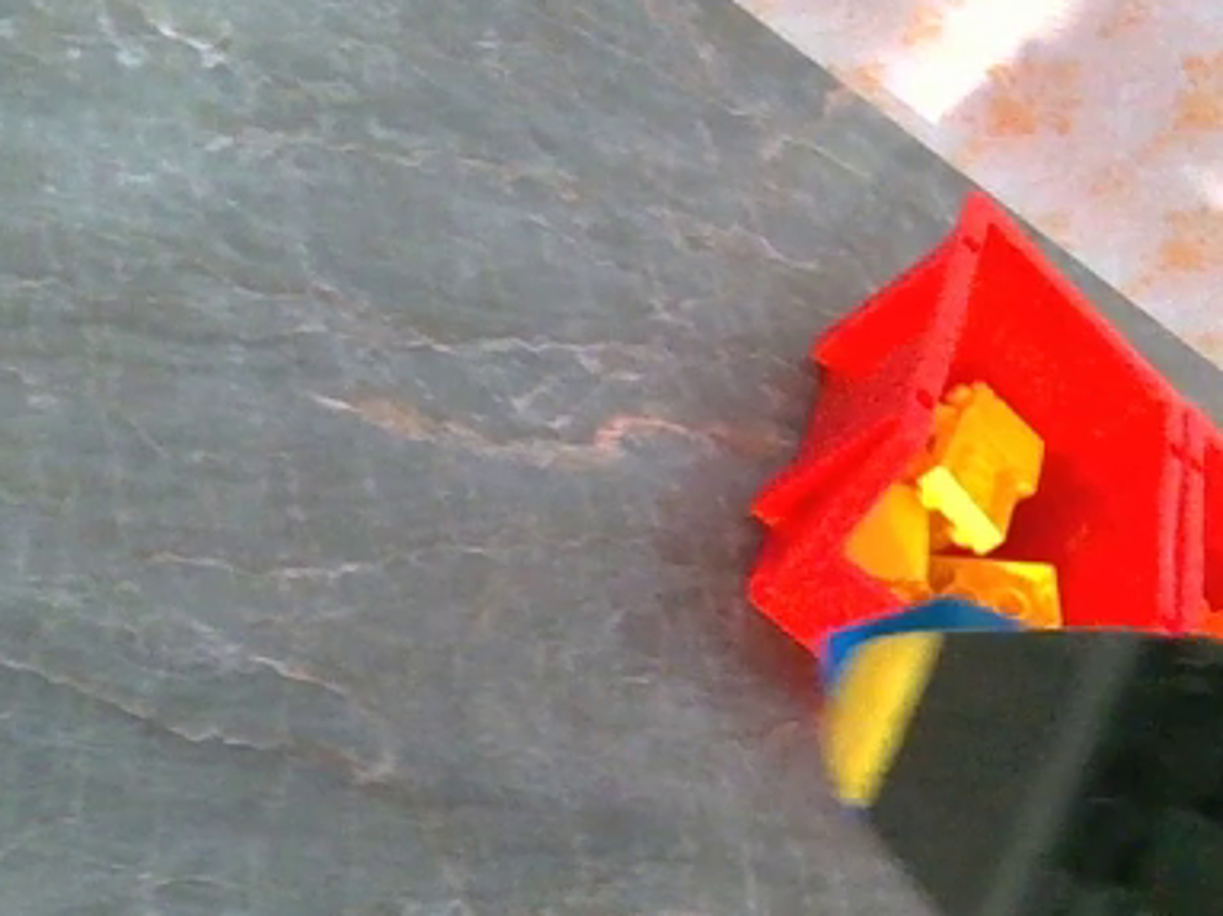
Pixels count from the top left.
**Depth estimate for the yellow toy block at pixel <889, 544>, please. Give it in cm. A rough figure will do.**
39

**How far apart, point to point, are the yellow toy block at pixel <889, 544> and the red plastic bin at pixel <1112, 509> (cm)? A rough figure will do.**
11

